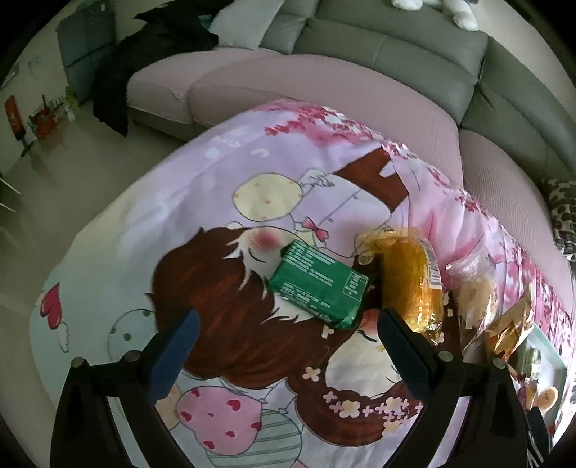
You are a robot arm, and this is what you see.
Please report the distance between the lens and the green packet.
15.8 cm
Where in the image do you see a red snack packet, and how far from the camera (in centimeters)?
There isn't a red snack packet in this view.
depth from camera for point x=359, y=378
14.7 cm
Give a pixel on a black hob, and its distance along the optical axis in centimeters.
I don't see any black hob in this image.
